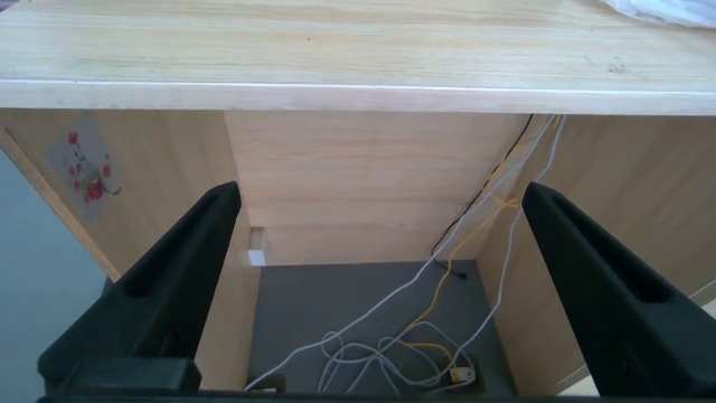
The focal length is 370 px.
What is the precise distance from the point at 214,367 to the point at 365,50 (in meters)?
0.74

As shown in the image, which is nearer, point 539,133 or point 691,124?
point 691,124

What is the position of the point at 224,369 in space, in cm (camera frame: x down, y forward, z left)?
(35.7, 82.4, 30.3)

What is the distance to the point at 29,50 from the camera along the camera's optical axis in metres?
0.21

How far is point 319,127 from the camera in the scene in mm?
858

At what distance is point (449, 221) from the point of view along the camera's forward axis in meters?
1.16

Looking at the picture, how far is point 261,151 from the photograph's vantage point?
0.89 m

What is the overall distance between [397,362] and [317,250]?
42.3 cm

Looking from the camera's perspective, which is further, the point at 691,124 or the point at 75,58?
the point at 691,124

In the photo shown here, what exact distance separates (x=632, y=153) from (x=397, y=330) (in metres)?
0.79

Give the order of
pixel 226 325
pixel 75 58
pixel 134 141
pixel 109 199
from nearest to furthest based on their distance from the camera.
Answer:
pixel 75 58 < pixel 109 199 < pixel 134 141 < pixel 226 325

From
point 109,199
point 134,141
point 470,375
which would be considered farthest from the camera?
point 470,375

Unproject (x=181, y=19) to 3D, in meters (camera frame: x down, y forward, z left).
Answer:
(-0.135, 0.258, 0.126)

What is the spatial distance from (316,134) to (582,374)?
0.81 meters

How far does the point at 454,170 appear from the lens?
3.282 ft

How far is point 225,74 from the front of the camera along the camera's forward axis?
0.20m

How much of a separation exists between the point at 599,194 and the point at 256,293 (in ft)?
3.22

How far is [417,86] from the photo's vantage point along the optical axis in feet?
0.67

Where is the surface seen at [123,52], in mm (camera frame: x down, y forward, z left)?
(-94, 216, 140)

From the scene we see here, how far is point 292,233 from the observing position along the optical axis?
1.13m

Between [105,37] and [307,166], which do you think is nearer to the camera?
[105,37]

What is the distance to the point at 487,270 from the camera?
4.055ft

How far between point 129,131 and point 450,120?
0.68 m
